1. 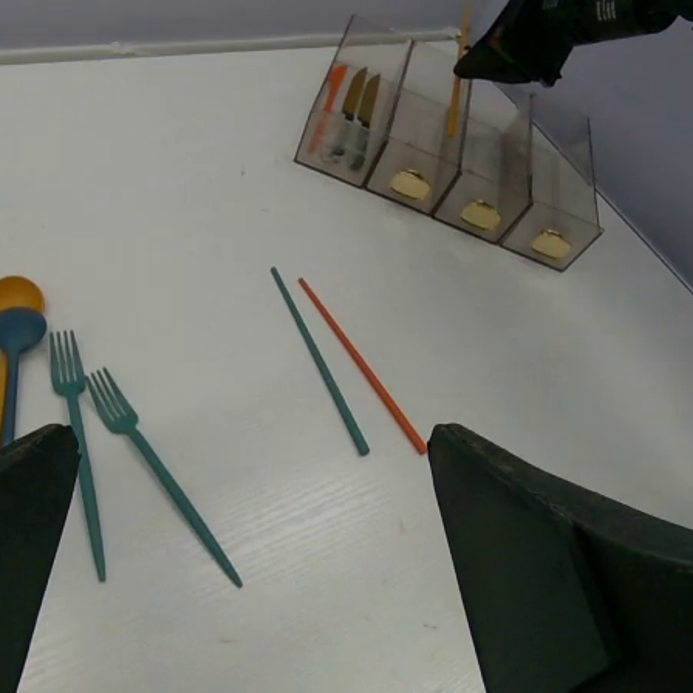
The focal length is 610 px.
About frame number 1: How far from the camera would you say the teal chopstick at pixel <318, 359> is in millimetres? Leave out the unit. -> 501
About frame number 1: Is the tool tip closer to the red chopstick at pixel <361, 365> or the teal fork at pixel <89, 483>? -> teal fork
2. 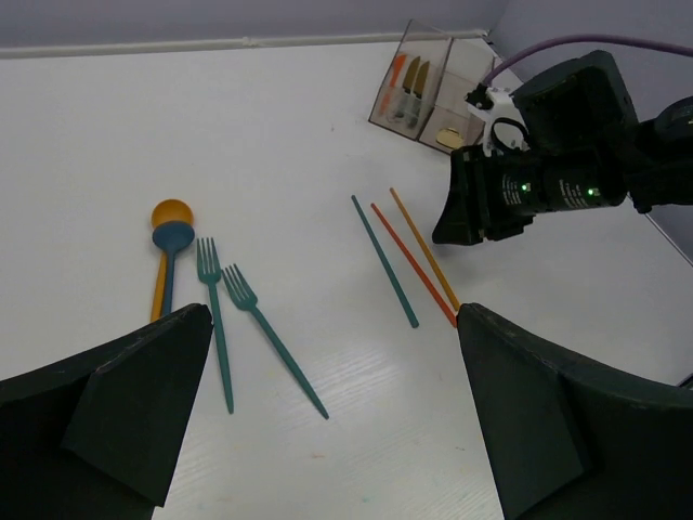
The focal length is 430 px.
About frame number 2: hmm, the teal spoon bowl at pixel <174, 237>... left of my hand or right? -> left
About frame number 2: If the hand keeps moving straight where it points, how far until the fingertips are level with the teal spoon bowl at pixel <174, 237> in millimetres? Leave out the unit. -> 213
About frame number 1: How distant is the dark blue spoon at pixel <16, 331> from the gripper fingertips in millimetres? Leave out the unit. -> 333
